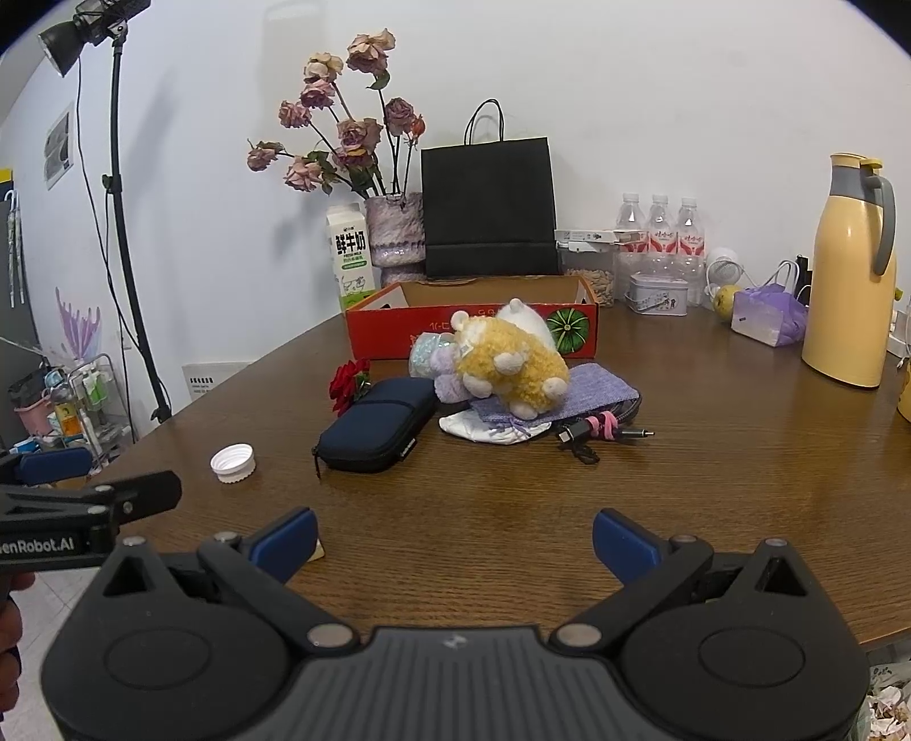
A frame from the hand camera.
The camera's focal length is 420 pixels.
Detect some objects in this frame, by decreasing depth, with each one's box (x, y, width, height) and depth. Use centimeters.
- milk carton: [327, 203, 52, 107], 80.4 cm
- flower vase: [366, 193, 60, 75], 76.3 cm
- clear plastic bottle: [614, 193, 34, 110], 74.3 cm
- black paper bag: [422, 110, 137, 169], 71.9 cm
- clear plastic bottle: [642, 194, 38, 84], 70.6 cm
- clear plastic bottle: [677, 197, 28, 109], 70.2 cm
- red cardboard box: [346, 275, 252, 85], 53.8 cm
- red rose: [329, 360, 41, 56], 38.5 cm
- purple cloth: [471, 363, 168, 63], 36.7 cm
- dark blue zippered case: [312, 377, 125, 99], 33.8 cm
- white plastic cap: [210, 443, 46, 40], 32.3 cm
- yellow plush toy: [450, 299, 119, 122], 29.3 cm

